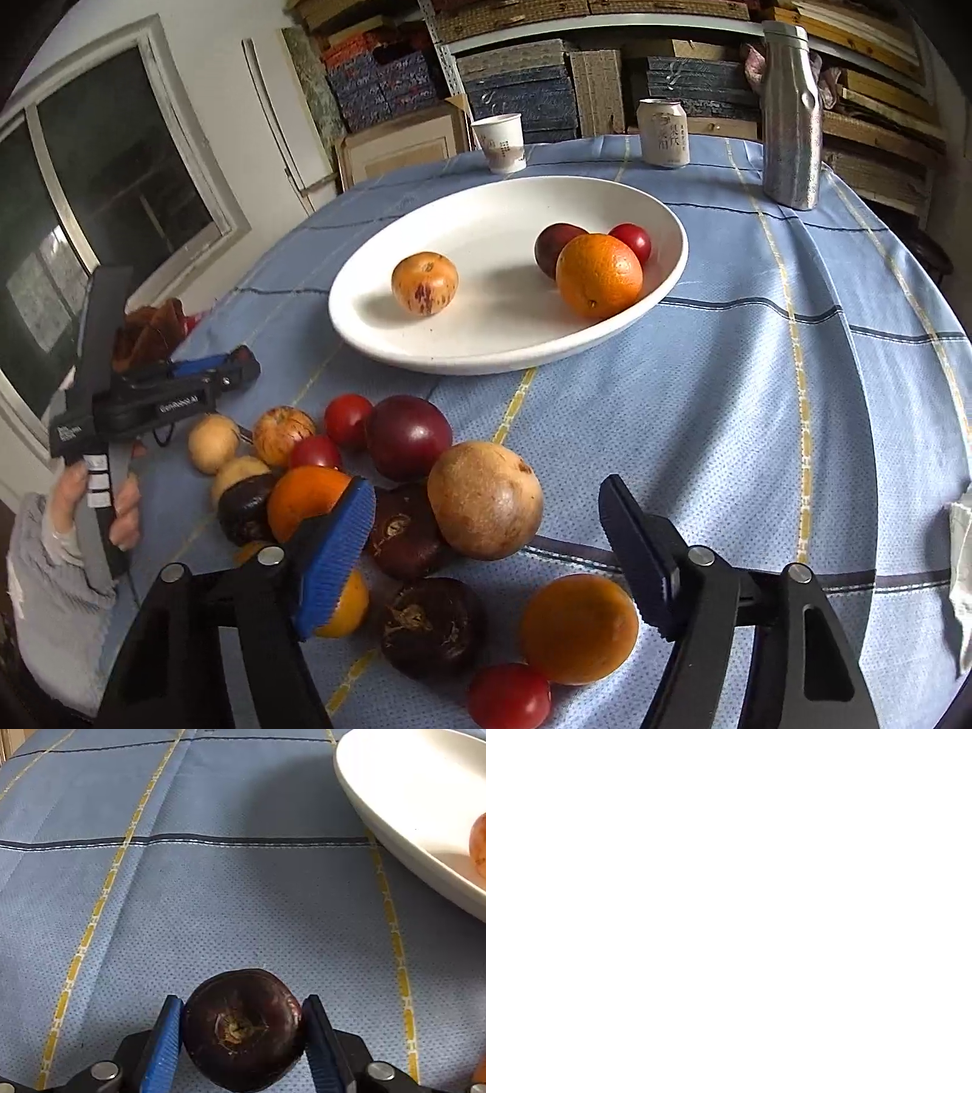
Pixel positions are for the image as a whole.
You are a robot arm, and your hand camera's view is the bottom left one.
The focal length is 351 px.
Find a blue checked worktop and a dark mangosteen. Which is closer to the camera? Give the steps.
Blue checked worktop: at (144, 886), depth: about 19.1 cm
Dark mangosteen: at (241, 1031), depth: about 10.7 cm
Depths: 10.7 < 19.1
Closer to the camera: dark mangosteen
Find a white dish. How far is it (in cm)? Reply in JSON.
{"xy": [418, 772], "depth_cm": 25.0}
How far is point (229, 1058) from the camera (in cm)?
10.3
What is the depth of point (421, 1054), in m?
0.126
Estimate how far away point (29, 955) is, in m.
0.163
